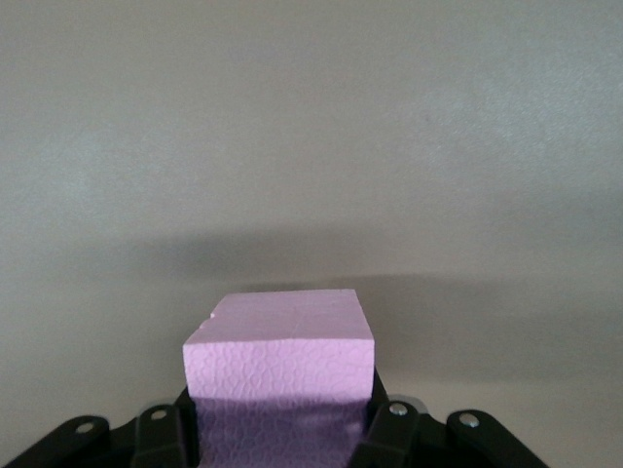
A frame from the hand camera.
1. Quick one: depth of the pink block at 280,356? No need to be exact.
11 cm
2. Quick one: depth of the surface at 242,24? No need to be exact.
23 cm
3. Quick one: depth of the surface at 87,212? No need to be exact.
26 cm
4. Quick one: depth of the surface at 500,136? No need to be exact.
21 cm
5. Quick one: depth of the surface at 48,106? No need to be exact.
25 cm
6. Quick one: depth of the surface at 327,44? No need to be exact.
22 cm
